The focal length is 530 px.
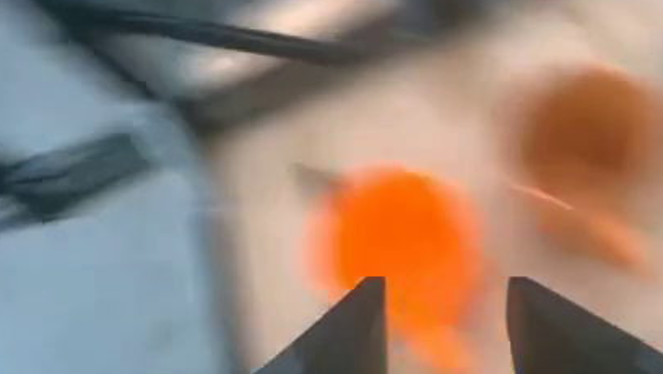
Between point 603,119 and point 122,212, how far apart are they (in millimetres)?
638

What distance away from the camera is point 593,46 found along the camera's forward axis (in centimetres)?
56.2

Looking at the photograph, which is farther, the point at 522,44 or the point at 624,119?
the point at 522,44

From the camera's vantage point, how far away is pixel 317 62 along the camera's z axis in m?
0.679

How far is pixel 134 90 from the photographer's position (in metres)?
0.634

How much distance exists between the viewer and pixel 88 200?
785 millimetres

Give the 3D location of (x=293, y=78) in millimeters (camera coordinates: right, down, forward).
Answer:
(-47, -142, 718)

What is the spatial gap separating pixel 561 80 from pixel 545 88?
0.035 feet

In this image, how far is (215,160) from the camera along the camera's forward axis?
727 mm

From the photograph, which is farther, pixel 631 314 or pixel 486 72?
pixel 486 72

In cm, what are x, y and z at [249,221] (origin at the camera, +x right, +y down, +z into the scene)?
(-9.6, 4.3, 65.4)

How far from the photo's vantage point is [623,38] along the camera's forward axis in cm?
55.1

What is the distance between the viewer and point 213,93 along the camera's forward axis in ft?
2.511

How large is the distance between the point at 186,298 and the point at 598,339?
61.7 centimetres

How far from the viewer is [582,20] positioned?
1.916ft

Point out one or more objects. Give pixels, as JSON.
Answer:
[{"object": "orange-red mug", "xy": [398, 251]}]

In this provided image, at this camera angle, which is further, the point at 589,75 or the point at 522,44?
the point at 522,44

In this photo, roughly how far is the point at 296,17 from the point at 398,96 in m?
0.204
